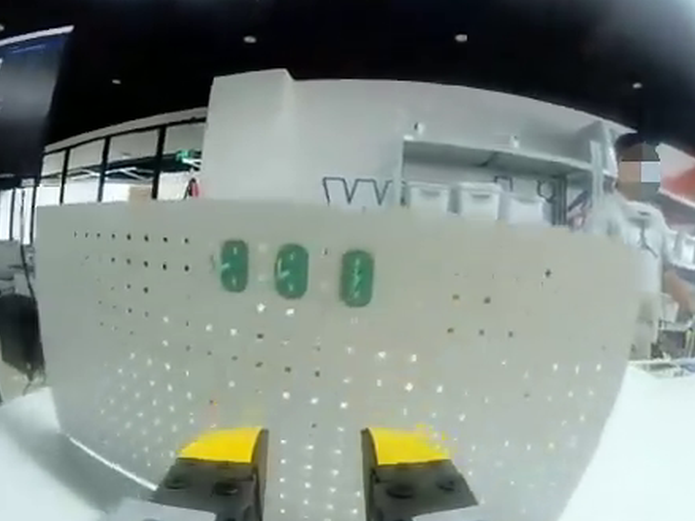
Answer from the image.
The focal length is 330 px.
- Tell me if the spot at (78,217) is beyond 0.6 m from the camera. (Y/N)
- N
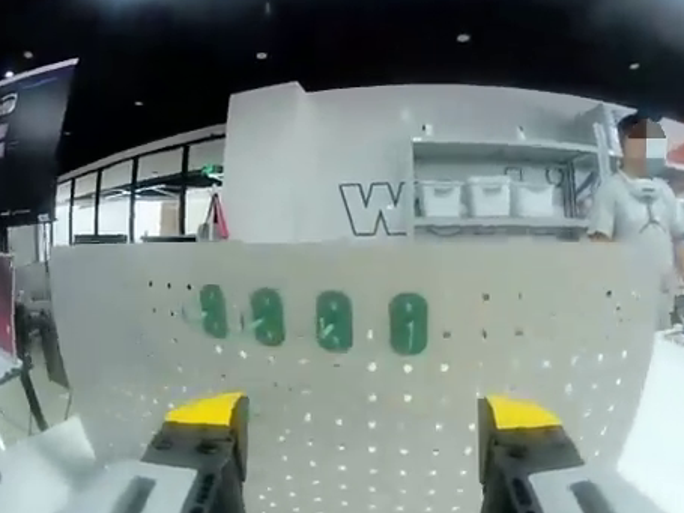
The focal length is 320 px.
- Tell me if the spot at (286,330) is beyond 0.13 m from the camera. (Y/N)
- Y
